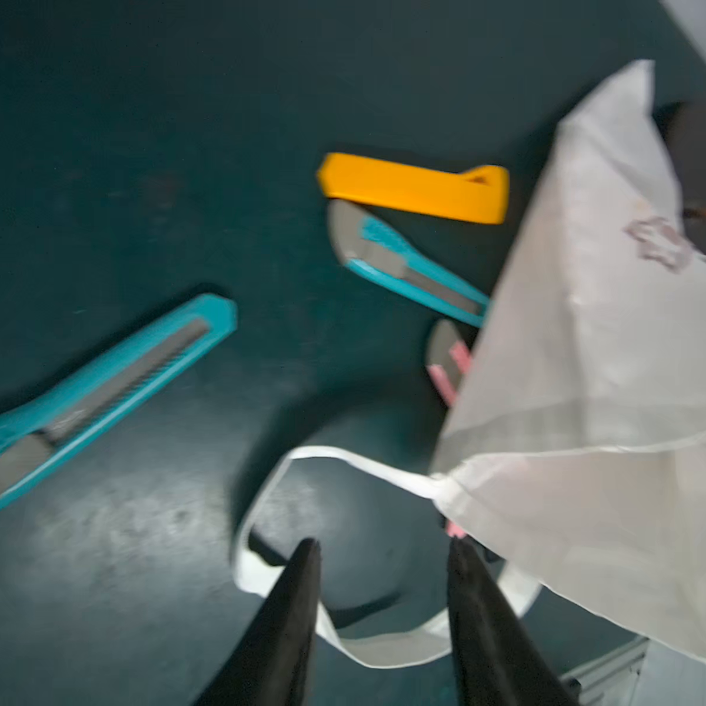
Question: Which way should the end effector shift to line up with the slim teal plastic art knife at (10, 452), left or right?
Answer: left

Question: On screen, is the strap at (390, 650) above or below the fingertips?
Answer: below

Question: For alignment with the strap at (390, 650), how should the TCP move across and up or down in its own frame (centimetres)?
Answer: right 0.1 cm, then down 24.5 cm

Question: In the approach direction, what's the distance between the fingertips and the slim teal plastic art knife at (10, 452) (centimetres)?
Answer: 7.9 cm

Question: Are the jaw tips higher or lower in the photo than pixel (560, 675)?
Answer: higher

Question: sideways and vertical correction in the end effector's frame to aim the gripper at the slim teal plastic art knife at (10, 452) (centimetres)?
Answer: left 17.5 cm, then down 3.6 cm

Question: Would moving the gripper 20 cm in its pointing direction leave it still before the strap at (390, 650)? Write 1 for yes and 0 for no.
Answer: 0

